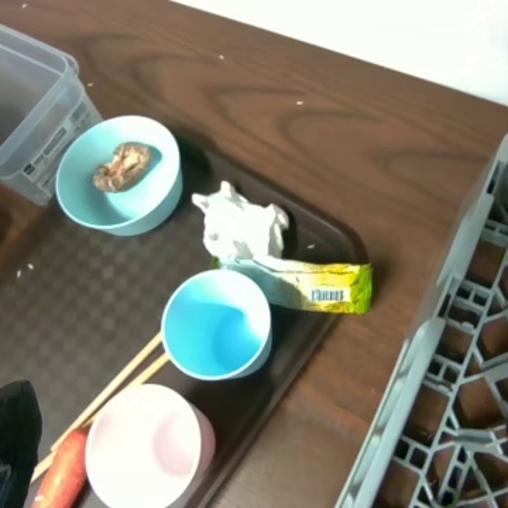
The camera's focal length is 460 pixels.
Please report the left/right offset of the checker-textured brown serving tray at pixel (x=59, y=318) from the gripper.
Answer:
About 8.0 in left, I think.
How far across, left or right, is the small light-blue bowl at pixel (x=129, y=212) from the jaws?
Answer:
It's 5.9 in left.
How far should I advance the hand so its fingertips are level with the checker-textured brown serving tray at pixel (x=59, y=318)?
Answer:
11.4 in in the pointing direction.
